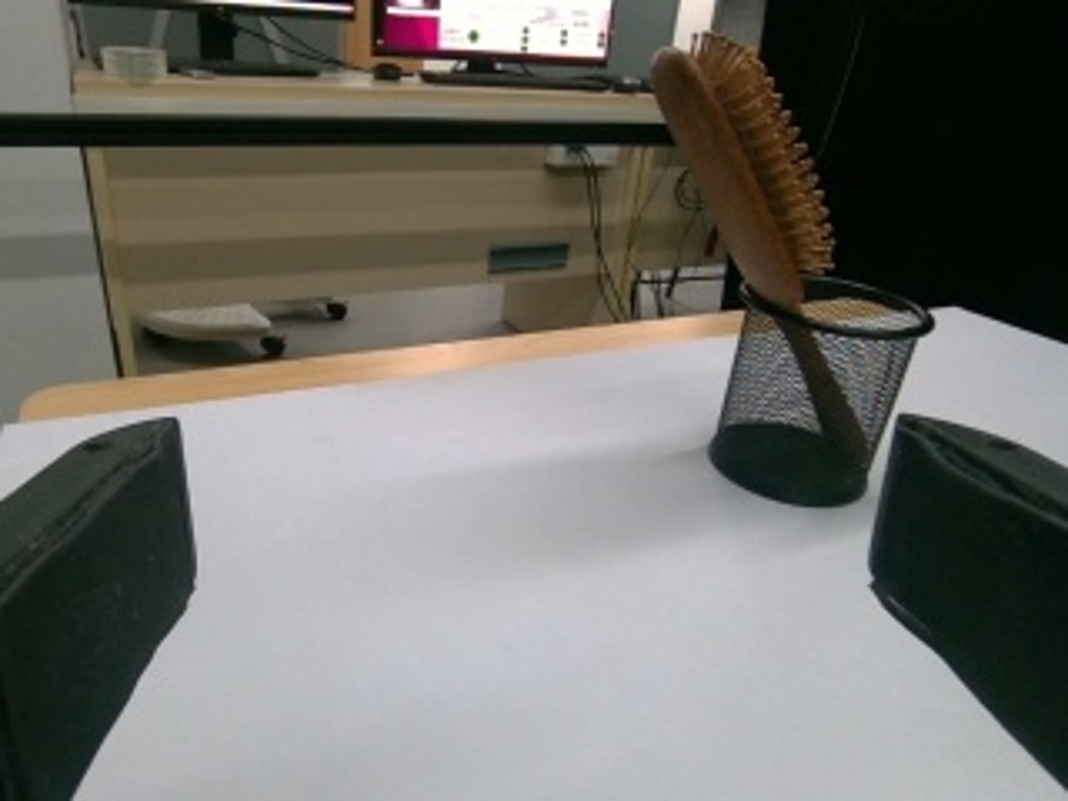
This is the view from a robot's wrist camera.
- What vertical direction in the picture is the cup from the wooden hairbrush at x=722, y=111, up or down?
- down
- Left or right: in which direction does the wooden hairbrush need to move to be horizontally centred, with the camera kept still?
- left
